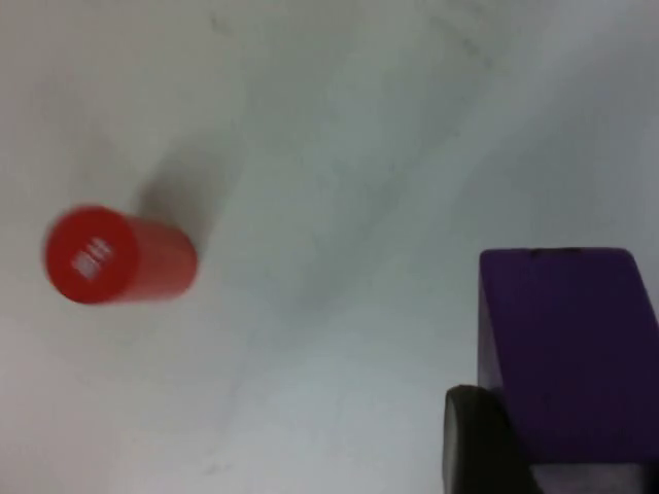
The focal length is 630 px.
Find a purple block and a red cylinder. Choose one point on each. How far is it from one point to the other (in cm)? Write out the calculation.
Purple block: at (568, 345), depth: about 11.1 cm
Red cylinder: at (108, 256), depth: about 19.0 cm
Difference in the image plane: about 11.0 cm
Depth difference = 19.0 - 11.1 = 7.9 cm
Total distance = sqrt(difference in the image plane^2 + depth difference^2) = sqrt(11.0^2 + 7.9^2) = 13.5 cm
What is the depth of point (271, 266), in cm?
25.0
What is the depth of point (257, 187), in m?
0.25
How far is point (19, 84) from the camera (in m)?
0.26
